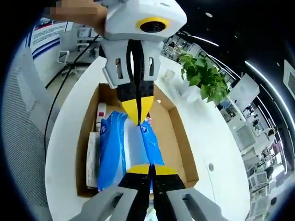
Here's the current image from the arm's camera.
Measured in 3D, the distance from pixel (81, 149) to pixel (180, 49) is seven hundred one centimetres.
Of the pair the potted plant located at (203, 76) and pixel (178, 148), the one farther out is the potted plant located at (203, 76).
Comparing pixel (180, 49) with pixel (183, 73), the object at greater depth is pixel (180, 49).
